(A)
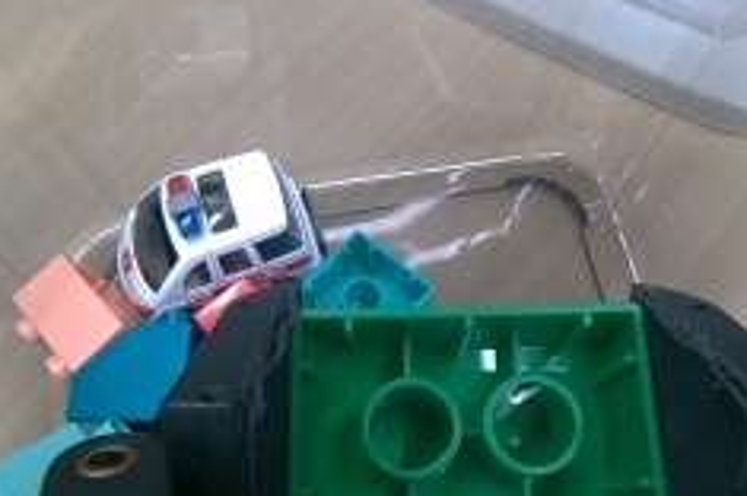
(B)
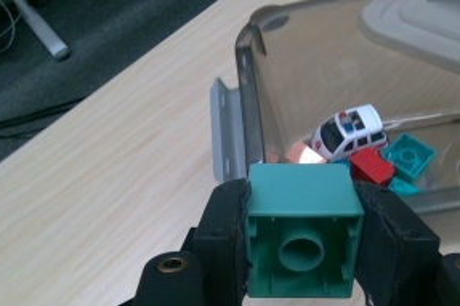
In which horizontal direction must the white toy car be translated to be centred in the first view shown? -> right
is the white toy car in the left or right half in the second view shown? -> right
